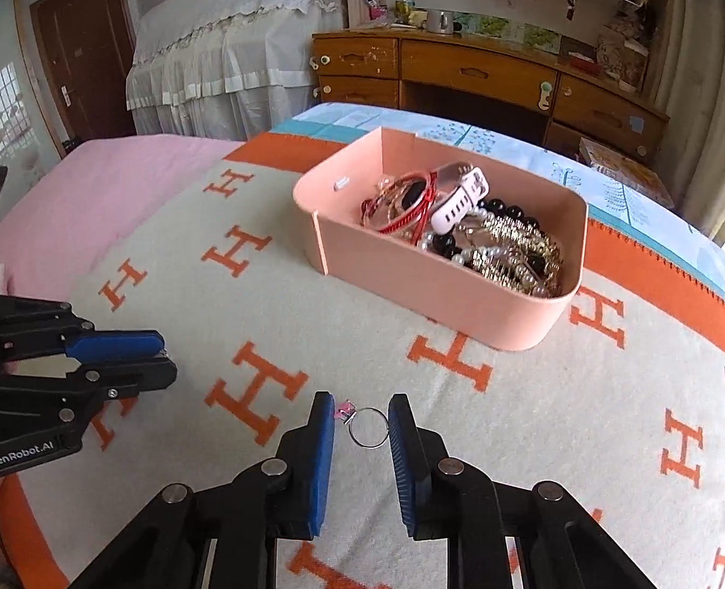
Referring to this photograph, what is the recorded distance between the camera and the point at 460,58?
770 millimetres

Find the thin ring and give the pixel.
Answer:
(364, 427)

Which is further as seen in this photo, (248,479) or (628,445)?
(628,445)

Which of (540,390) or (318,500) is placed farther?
(540,390)

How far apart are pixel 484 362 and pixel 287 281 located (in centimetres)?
13.1

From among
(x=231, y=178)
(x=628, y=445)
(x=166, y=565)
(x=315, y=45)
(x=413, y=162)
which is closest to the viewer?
(x=166, y=565)

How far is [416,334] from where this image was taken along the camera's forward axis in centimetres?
18.0

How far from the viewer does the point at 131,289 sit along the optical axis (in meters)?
0.221

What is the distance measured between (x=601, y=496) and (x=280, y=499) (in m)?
0.158

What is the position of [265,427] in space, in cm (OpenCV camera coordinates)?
(-4.8, 6.6, 14.9)

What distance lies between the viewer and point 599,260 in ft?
0.698

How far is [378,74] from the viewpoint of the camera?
940 mm

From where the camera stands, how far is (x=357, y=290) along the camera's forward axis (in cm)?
20.3

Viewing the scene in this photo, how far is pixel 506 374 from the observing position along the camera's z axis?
0.160m

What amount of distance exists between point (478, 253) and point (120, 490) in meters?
0.253

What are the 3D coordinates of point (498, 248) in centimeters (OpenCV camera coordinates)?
(8.7, -3.1, 19.7)

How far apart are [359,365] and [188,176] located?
25.01 inches

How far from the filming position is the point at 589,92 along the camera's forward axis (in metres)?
0.616
